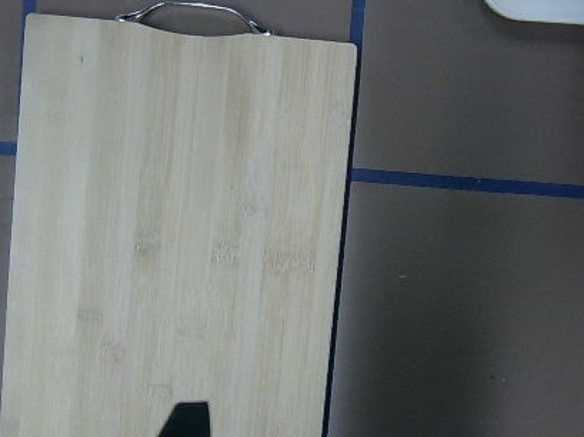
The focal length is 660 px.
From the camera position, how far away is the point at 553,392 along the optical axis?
493 millimetres

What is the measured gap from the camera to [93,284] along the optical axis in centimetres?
50.4

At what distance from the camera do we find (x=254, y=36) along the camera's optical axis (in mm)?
479

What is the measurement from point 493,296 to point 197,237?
22.5 centimetres

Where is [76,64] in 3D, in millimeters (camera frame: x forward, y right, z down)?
(491, -156, -111)

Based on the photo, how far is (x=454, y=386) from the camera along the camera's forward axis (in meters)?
0.50

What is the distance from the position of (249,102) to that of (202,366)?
19.9cm

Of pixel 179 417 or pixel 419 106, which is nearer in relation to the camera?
pixel 179 417

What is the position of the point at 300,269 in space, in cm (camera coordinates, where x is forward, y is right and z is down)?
(49.0, 0.7, 3.7)

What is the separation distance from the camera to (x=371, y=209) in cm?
49.5

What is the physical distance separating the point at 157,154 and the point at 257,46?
10.7cm

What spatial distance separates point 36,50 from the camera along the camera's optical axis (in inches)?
19.39

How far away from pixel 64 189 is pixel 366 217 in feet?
0.73

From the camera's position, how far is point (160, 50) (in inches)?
19.12

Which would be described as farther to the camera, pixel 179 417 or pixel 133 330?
pixel 133 330

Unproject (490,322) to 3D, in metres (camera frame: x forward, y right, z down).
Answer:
(0.493, 0.150, 0.079)

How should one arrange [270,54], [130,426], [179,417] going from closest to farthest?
[179,417] < [270,54] < [130,426]

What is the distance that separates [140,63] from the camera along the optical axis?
1.599 ft

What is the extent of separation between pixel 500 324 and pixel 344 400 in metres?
0.13

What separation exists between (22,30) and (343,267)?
296mm

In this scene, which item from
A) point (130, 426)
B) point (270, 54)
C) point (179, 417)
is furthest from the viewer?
point (130, 426)

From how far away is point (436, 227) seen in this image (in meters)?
0.49

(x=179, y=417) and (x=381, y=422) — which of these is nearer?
(x=179, y=417)
